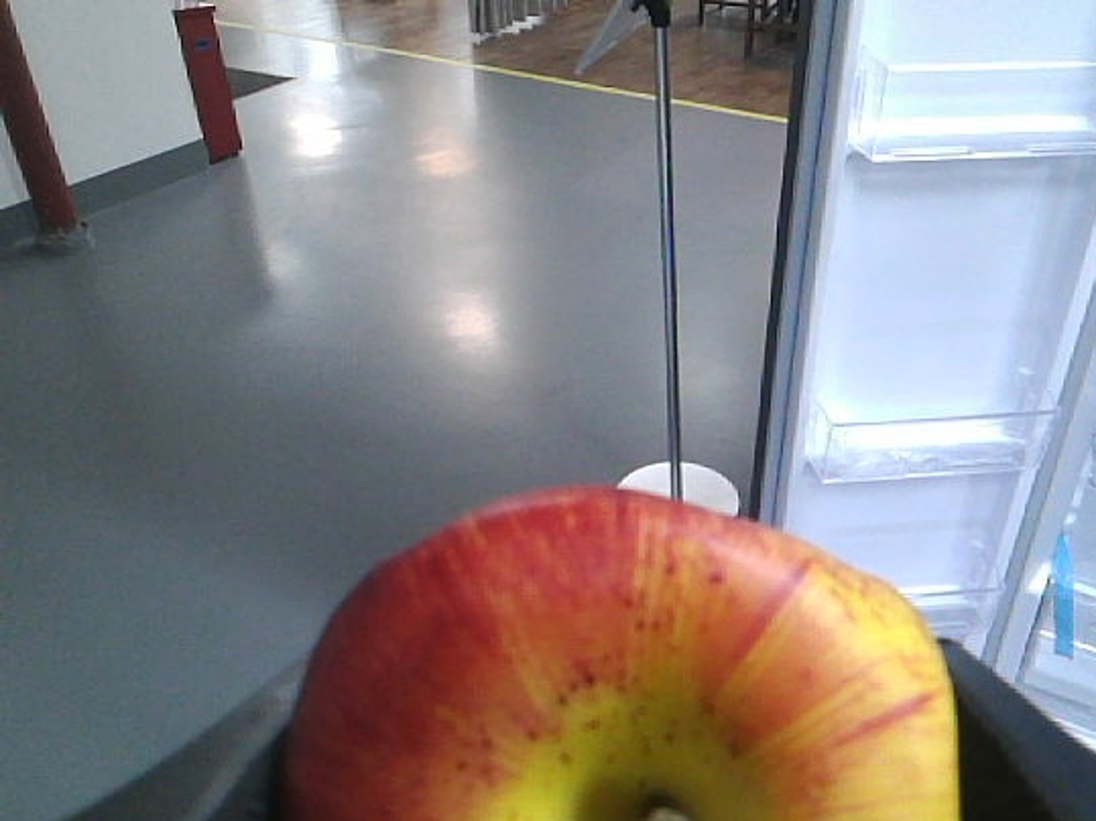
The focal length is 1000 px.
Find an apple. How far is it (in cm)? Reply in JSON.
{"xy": [617, 732], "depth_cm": 9.0}
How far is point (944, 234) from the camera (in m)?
1.075
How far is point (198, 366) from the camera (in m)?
2.723
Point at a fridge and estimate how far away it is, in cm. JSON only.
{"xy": [1031, 411], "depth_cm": 118.0}
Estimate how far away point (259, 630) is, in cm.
192.1
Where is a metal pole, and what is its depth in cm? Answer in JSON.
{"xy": [676, 468], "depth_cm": 212.1}
